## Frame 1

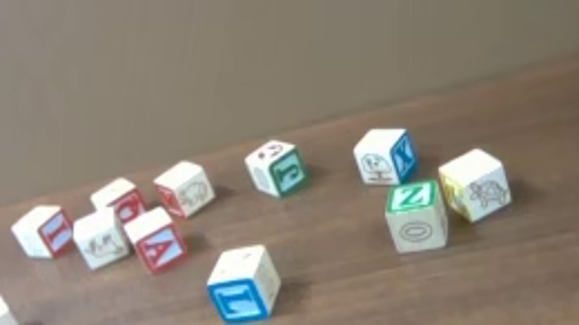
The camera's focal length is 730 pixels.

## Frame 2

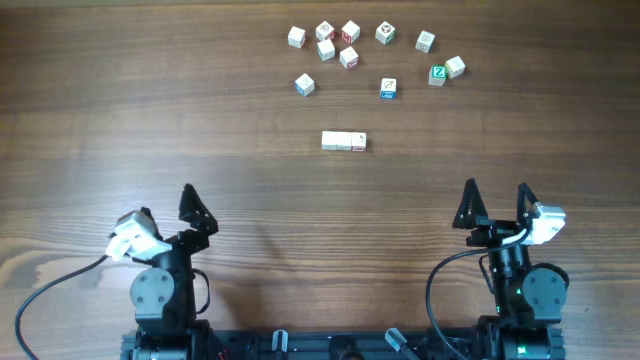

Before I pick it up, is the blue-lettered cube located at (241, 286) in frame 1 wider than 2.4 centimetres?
Yes.
